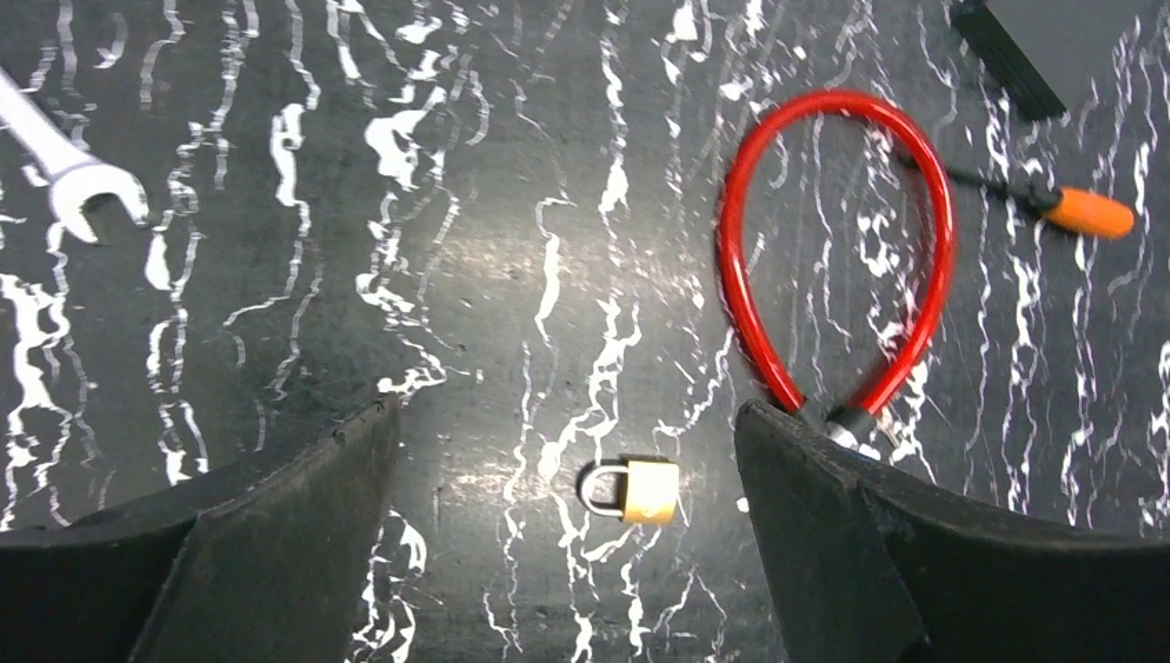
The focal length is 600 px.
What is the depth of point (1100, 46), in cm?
40.6
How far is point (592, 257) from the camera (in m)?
0.348
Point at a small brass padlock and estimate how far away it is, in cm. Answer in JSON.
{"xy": [647, 486], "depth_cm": 35.0}
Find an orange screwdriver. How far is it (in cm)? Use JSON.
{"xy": [1086, 213], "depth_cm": 41.3}
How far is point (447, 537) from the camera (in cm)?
33.3
